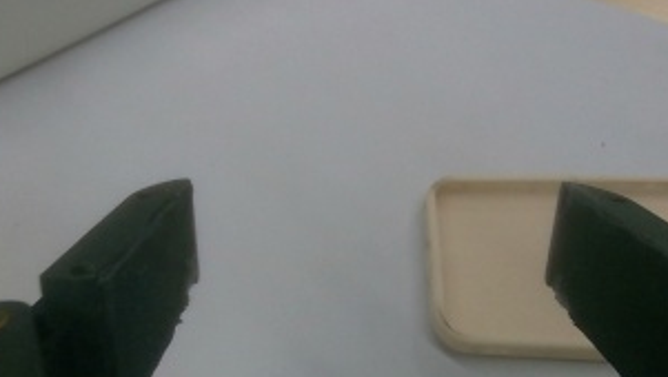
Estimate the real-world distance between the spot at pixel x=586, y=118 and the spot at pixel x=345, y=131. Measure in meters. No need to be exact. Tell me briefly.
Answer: Around 0.13 metres, point to point.
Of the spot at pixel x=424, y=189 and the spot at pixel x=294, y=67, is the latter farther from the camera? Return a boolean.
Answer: True
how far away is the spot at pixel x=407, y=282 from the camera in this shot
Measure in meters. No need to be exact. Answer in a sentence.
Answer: It's 0.20 metres away.
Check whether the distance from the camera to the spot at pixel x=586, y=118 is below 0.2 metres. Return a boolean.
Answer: False
